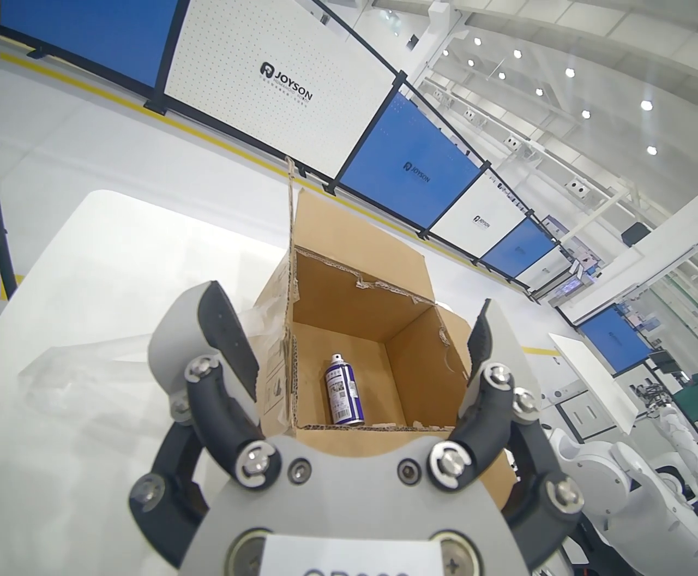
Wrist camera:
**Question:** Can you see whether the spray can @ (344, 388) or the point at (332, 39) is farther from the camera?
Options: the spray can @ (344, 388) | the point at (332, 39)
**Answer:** the point at (332, 39)

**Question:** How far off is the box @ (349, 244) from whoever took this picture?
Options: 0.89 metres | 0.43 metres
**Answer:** 0.43 metres

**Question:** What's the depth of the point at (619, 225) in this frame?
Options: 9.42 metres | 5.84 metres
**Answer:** 5.84 metres

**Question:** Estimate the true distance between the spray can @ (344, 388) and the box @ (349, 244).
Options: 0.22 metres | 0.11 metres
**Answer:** 0.22 metres

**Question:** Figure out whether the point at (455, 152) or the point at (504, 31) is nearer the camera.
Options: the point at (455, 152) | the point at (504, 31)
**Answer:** the point at (455, 152)

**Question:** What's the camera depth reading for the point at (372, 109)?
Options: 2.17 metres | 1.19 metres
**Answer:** 2.17 metres

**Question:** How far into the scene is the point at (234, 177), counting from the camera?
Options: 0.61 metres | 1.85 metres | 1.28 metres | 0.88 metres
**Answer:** 1.85 metres

